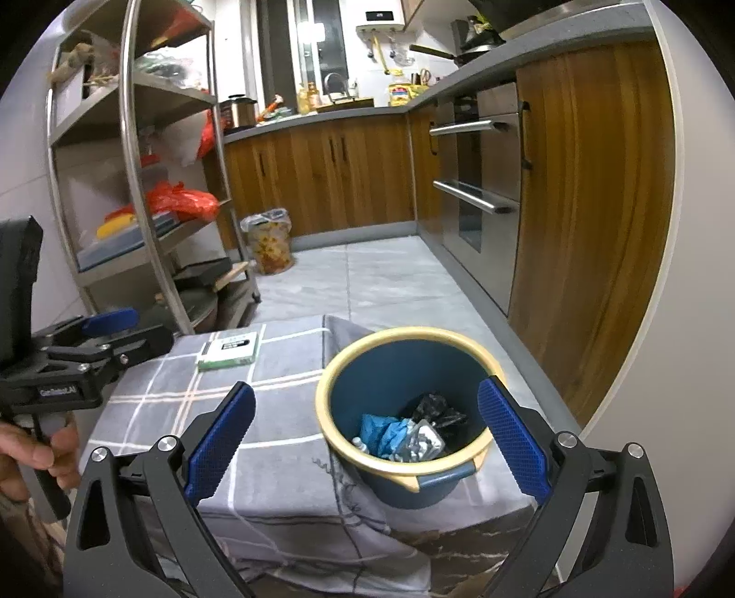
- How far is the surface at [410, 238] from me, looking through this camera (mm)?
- 1671 mm
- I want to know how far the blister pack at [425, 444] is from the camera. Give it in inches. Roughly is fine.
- 16 in
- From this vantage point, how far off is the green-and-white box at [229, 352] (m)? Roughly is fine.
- 0.49 m
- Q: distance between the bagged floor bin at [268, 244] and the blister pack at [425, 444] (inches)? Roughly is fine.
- 48 in
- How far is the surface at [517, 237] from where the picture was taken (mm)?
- 591 mm
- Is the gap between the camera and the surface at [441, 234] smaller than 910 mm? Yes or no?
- no
